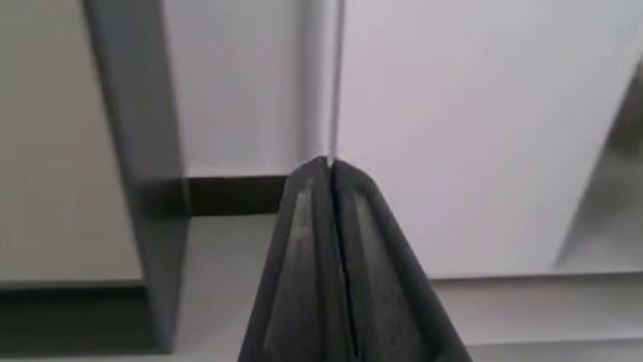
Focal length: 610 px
**What's the distance to pixel (x=104, y=117) from the camera position? Report lengths in meters.**
0.499

**How far off is pixel (x=139, y=178) from whoever took this picture? Report lengths in meters.**
0.570

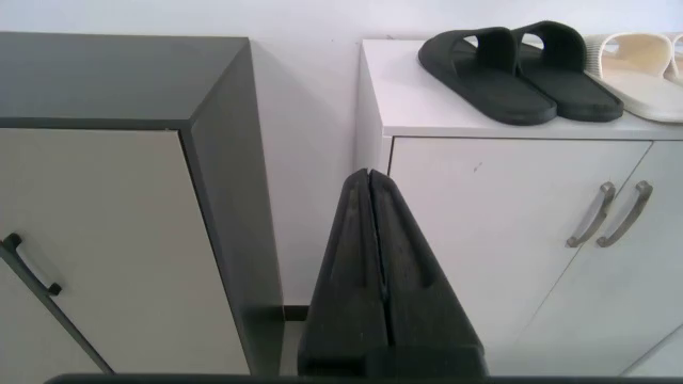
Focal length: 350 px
**What's the distance to pixel (x=80, y=335) from the camera position? Report lengths in meters.**
0.501

**How far off is pixel (x=496, y=277) from whoever took this picture? Report lengths in meters.**
0.438

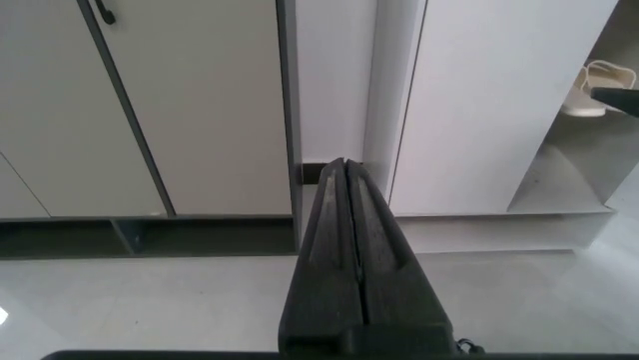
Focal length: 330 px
**What's the distance to pixel (x=616, y=237) from the camera position? Report lengths in meters.**
0.780

**How far off is pixel (x=421, y=131) from whoever took this picture? Report lengths in meters.**
0.543

